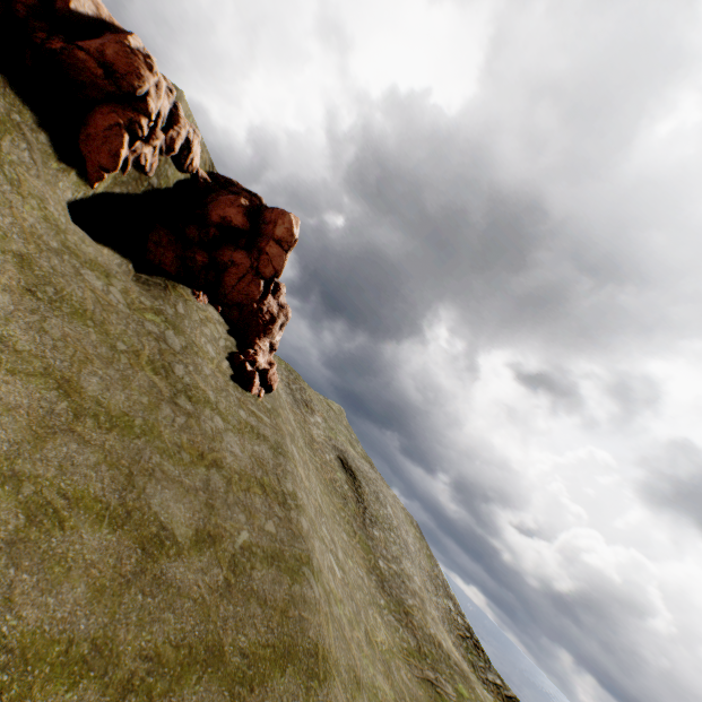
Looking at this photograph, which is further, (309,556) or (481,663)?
(481,663)

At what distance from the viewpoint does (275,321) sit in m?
26.1

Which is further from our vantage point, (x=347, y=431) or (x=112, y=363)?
(x=347, y=431)

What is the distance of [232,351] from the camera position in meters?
22.2

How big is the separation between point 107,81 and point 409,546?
161 ft

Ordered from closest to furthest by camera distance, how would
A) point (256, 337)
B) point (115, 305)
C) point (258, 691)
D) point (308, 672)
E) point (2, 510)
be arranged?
point (2, 510)
point (258, 691)
point (308, 672)
point (115, 305)
point (256, 337)

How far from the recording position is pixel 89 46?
15410mm

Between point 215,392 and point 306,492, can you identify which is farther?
point 306,492

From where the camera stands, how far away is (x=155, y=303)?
56.7ft

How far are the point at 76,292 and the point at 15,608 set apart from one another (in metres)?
9.99

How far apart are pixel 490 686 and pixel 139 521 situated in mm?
49838

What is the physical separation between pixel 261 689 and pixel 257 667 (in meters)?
0.50

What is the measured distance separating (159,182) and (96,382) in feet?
44.6

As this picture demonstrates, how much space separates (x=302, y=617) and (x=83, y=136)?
2176 centimetres

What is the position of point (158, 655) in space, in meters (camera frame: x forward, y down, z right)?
(8.68, 7.37, -4.67)

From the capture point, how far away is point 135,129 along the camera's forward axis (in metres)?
16.8

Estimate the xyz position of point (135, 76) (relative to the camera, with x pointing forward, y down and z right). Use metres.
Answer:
(16.33, -12.41, -9.79)

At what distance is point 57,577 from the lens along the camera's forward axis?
7.89 meters

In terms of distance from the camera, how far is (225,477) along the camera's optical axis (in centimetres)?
1454

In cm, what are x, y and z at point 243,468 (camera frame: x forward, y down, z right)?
(1588, 519, -476)

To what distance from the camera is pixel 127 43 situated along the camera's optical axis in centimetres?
1629

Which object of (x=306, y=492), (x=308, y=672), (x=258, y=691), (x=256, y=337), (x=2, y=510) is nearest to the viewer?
(x=2, y=510)

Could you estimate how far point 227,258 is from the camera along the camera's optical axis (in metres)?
22.8
